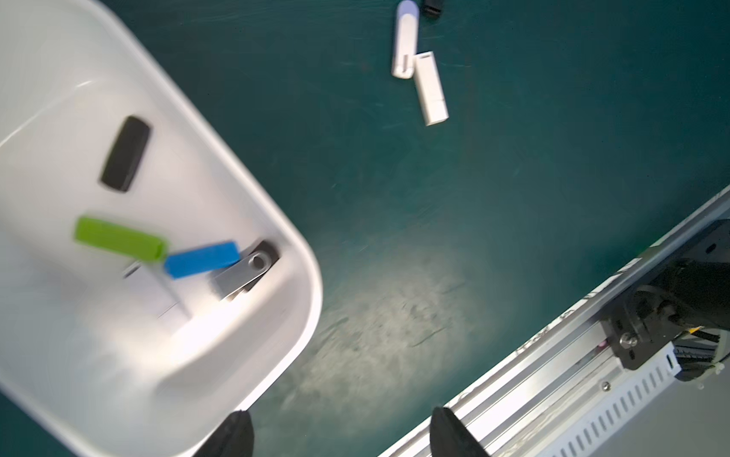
distance from the spot at pixel (627, 123) to the storage box at (26, 83) is roughly 503 millimeters
The distance from the camera to the storage box at (26, 83) comes out to 157 millimeters.
The distance between the lens and the spot at pixel (137, 214) is 199 millimeters.
